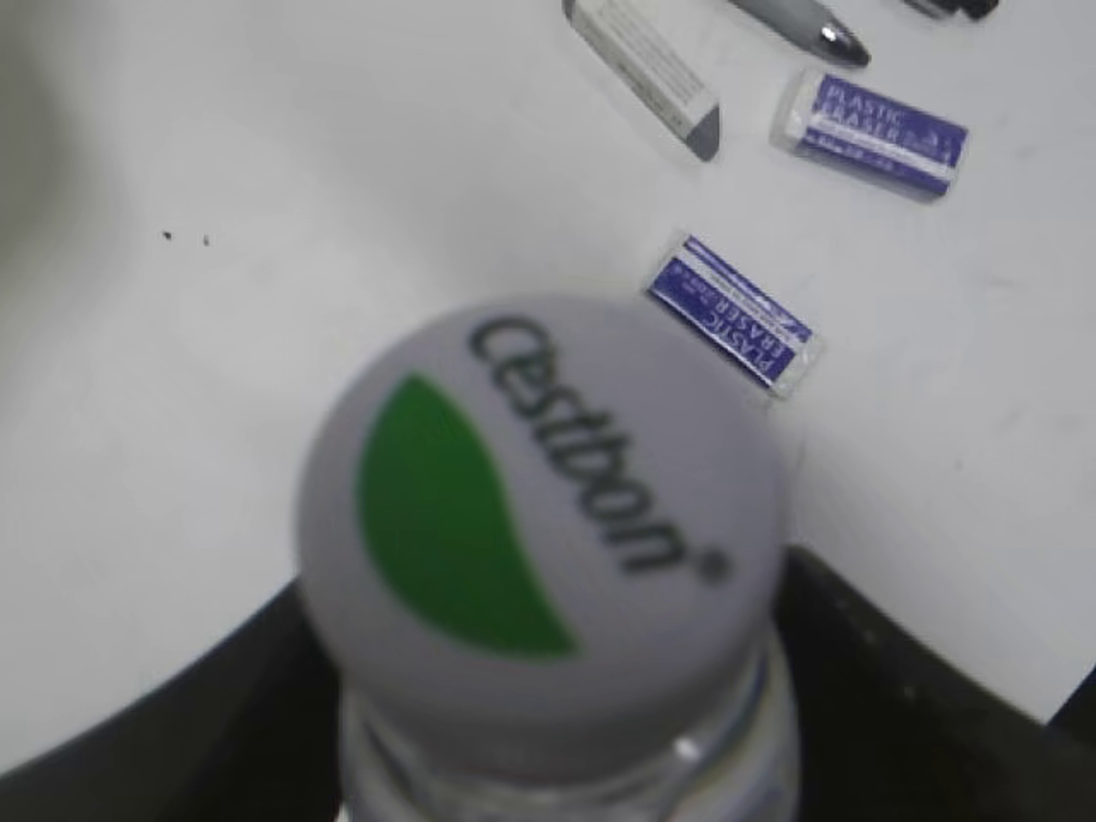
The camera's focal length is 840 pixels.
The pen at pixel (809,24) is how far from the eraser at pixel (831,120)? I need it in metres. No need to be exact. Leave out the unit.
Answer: 0.03
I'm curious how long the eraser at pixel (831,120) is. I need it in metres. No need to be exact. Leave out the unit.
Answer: 0.05
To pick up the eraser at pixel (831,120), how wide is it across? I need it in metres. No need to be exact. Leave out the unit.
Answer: 0.02
